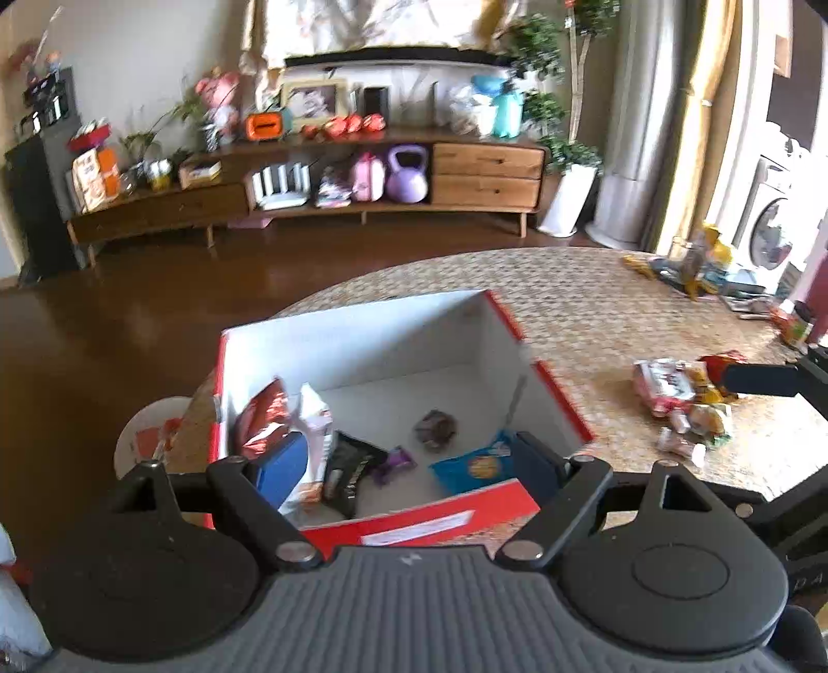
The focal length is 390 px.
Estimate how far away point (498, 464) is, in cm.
32.6
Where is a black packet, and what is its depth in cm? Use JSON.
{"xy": [350, 471], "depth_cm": 32.8}
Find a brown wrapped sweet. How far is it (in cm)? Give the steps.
Position in the image: (436, 428)
Endpoints: (422, 444), (452, 415)
Apparent size = √((452 - 422)² + (444 - 415)²) = 42 px
Physical size ≈ 4.3 cm
Distance from the camera = focal length × physical size / apparent size = 390 × 4.3 / 42 = 39.9 cm
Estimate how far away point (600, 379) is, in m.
0.460
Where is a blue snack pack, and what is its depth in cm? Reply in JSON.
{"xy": [474, 466], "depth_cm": 32.9}
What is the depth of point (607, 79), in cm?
140.2
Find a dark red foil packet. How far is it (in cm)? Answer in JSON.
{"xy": [264, 414], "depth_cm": 29.0}
